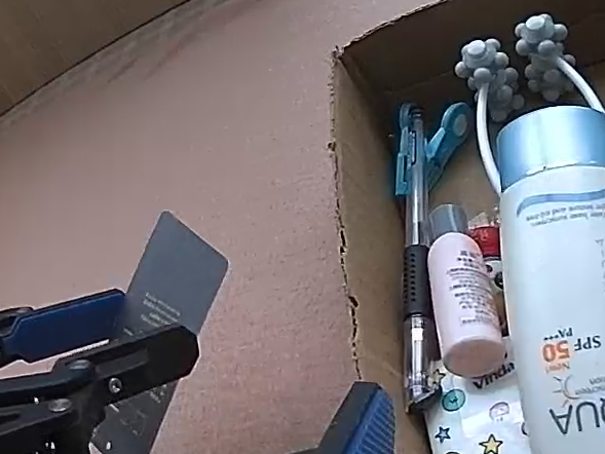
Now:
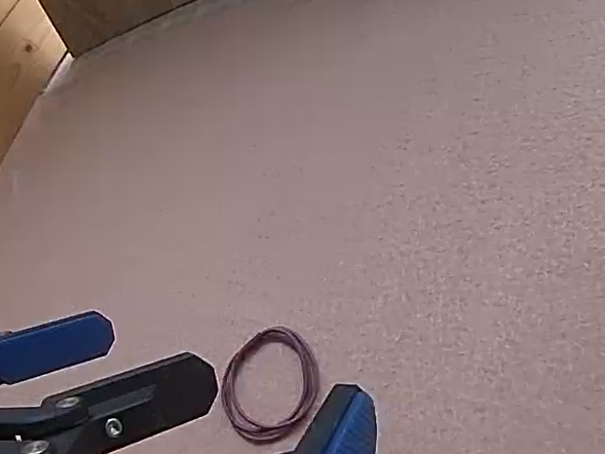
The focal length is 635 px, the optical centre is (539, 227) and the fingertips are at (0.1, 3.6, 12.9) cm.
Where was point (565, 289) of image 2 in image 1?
[256, 286]
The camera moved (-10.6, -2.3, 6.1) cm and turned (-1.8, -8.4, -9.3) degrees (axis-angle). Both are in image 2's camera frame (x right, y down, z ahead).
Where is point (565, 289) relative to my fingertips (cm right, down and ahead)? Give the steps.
Same point in image 1: (256, 286)
Lens distortion: too large to triangulate
Depth by eye ≈ 24.1 cm
Right of the camera = (x - centre x) × depth / focal length = (565 - 539) × 24.1 / 635 = 1.0 cm
Down from the camera = (y - centre y) × depth / focal length = (289 - 227) × 24.1 / 635 = 2.4 cm
Offset = (right, down, depth) - fingertips = (1.0, 2.4, 24.1) - (0.1, 3.6, 12.9) = (0.9, -1.2, 11.2) cm
If I closed now, would that point be between the fingertips? no
